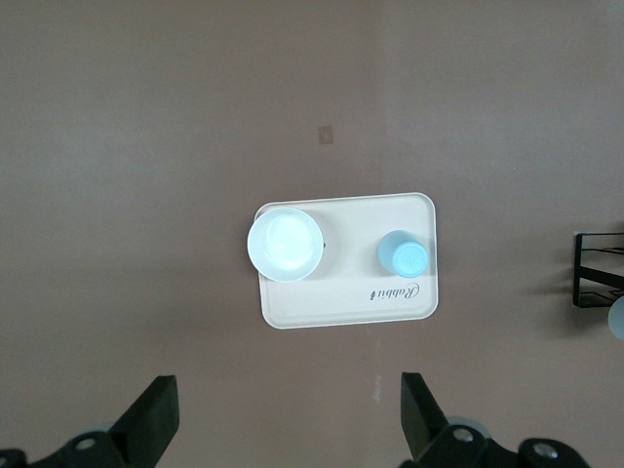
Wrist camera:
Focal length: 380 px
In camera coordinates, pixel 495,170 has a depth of 63.6 centimetres.
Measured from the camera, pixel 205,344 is 66.9 centimetres away.
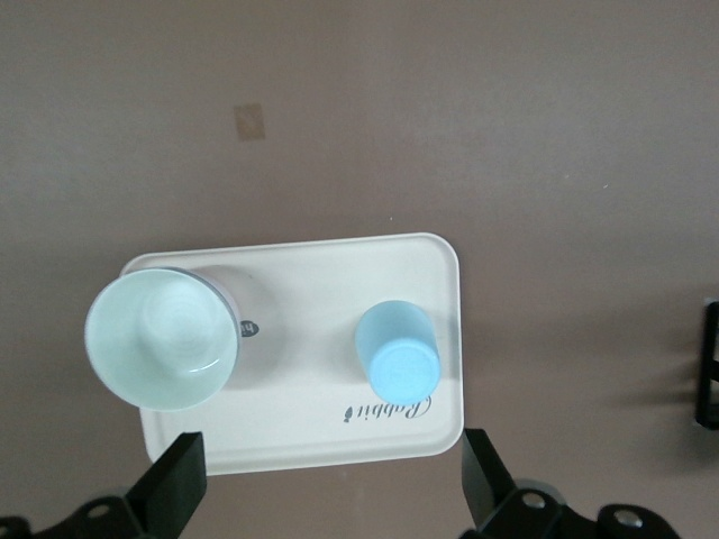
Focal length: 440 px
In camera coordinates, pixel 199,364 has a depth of 38.7 centimetres.
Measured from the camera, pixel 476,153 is 38.5 centimetres away.
